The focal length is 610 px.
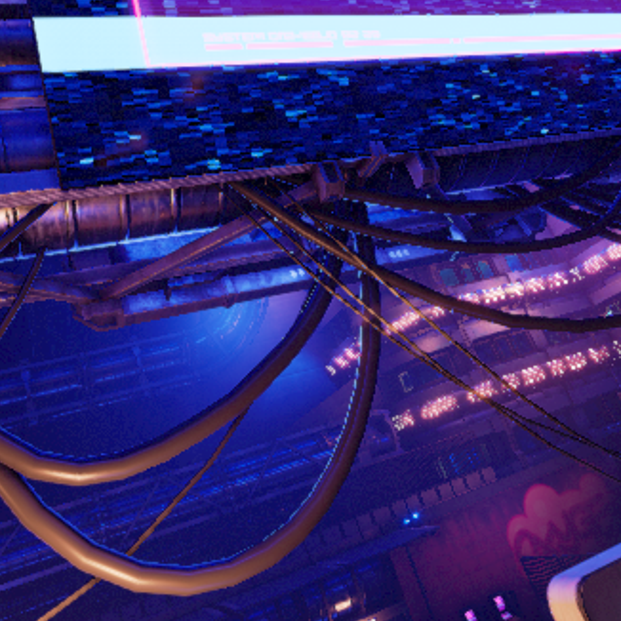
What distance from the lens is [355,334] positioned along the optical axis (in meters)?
36.1

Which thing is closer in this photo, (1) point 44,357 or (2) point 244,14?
(2) point 244,14

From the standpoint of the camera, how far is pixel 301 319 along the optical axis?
5.66m

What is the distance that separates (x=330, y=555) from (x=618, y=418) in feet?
62.4

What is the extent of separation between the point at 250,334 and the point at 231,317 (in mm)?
1641

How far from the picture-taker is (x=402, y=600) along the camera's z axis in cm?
2731

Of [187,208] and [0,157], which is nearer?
[0,157]

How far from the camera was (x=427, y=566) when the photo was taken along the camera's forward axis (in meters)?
28.2

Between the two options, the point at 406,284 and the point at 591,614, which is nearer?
the point at 591,614

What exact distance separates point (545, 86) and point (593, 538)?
3017 centimetres

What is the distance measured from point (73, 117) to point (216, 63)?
52.2 inches

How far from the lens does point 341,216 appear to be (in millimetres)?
6244

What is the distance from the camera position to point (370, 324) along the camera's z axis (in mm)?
6121

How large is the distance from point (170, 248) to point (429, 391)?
27.3m

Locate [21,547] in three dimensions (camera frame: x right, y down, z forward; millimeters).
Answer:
(-10575, 8497, 22594)

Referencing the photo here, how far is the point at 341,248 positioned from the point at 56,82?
2.73 meters

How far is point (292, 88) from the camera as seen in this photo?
533 cm

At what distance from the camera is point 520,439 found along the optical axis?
33.5 metres

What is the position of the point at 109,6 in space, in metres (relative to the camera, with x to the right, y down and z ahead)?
(-1.66, -2.51, 4.66)

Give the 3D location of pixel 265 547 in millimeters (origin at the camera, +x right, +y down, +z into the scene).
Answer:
(-373, 1824, 5014)

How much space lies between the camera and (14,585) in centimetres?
2141

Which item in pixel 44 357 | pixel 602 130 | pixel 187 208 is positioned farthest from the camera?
pixel 44 357

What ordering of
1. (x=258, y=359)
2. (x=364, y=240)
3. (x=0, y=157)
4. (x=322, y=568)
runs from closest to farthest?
1. (x=0, y=157)
2. (x=364, y=240)
3. (x=322, y=568)
4. (x=258, y=359)
